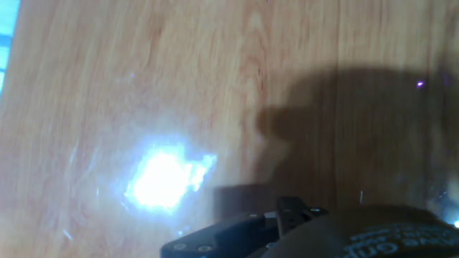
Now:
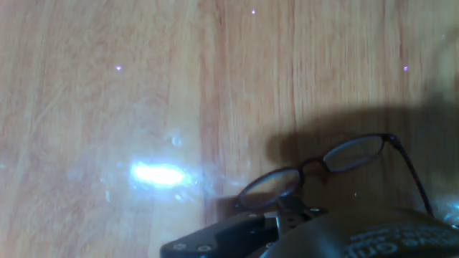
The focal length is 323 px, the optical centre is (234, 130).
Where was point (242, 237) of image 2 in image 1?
moved
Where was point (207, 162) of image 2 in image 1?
hidden
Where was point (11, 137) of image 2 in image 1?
[50, 202]
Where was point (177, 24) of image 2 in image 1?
[220, 87]
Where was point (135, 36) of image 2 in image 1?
[177, 99]
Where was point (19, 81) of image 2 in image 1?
[58, 144]
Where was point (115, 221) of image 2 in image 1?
out of view
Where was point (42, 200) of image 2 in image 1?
out of view
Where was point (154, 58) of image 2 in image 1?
[196, 123]
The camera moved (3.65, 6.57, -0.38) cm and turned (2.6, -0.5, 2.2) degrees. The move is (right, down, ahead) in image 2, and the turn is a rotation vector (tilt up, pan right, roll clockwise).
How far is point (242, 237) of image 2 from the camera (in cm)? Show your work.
In image 1: it moved, so can't triangulate
Depth by eye ~ 12.7 cm
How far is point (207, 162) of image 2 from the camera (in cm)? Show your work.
In image 1: hidden, so can't triangulate
Depth by eye ~ 25.6 cm
